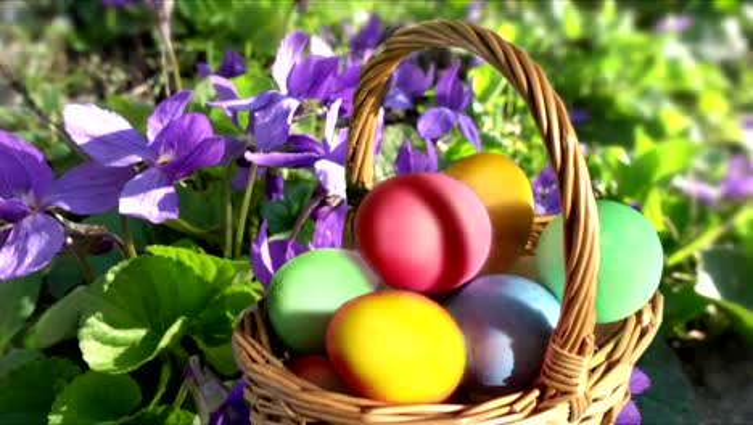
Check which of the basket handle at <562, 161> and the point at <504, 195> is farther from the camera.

The point at <504, 195>, it's more distant.

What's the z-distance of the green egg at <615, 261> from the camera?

447 mm, roughly.

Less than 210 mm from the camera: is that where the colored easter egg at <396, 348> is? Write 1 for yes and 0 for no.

0

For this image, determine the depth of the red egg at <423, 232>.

It's 451 mm away.

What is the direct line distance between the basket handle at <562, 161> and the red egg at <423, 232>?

I get 49 mm.

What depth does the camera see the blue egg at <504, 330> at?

448 mm.

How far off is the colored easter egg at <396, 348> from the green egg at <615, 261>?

Looks like 61 mm.

